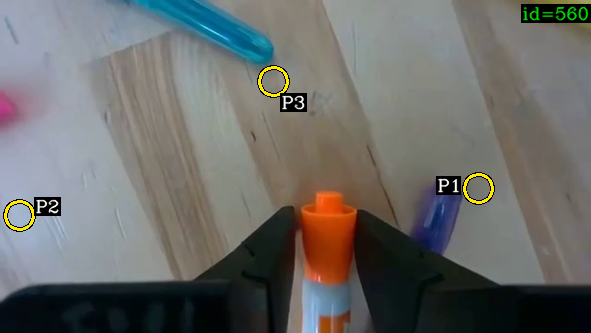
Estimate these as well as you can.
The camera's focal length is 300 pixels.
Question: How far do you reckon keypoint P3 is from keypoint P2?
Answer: around 4.0 inches

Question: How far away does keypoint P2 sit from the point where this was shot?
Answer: around 4.2 inches

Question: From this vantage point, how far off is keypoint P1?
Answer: around 4.4 inches

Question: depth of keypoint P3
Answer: around 4.2 inches

